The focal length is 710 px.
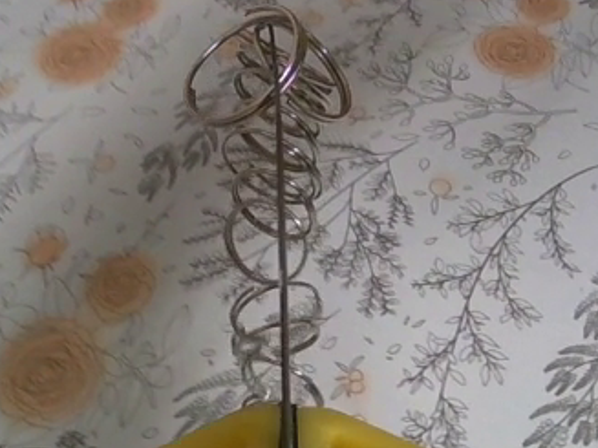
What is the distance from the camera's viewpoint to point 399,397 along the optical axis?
25.4 centimetres

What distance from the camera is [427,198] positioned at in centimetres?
30.3

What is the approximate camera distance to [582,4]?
0.372 meters

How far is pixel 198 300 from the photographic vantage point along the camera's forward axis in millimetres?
277

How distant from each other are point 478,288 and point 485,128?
83 mm

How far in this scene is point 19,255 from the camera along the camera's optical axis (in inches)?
11.41

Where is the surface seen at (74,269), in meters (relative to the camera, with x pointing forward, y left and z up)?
(0.285, 0.091, -0.018)

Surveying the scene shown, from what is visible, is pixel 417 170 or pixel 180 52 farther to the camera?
pixel 180 52

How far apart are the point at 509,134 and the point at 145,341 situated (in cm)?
18.2

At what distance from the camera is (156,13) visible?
1.230 ft

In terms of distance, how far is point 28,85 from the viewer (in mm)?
346

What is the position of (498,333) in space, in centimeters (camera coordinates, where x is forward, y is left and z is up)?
(26.7, -7.3, -4.0)

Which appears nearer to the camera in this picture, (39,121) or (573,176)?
(573,176)

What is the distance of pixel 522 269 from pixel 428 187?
52mm

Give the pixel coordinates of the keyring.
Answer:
(271, 165)

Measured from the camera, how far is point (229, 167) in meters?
0.312

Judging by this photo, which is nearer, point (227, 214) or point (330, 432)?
point (330, 432)

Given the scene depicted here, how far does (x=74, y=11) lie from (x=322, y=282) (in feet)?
0.702
